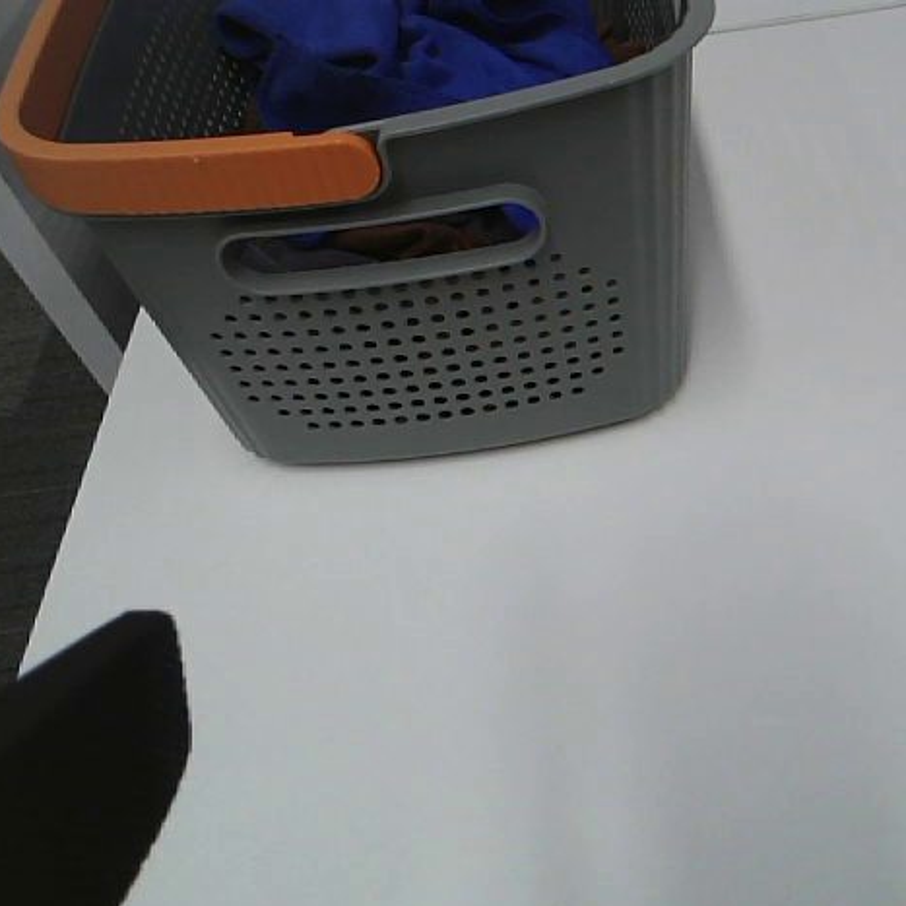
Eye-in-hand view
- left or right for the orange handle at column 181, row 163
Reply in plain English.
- Compared with the jaws, the orange handle at column 181, row 163 is off to the left.
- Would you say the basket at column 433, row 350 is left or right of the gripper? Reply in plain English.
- To center on the basket at column 433, row 350, the arm must translate left.
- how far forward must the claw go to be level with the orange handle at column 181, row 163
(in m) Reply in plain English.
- Counting only the direction the gripper points, the orange handle at column 181, row 163 is ahead of the jaw tips by 0.226 metres.
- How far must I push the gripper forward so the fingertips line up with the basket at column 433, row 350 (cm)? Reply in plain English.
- The axial distance from the jaws to the basket at column 433, row 350 is 28.5 centimetres.
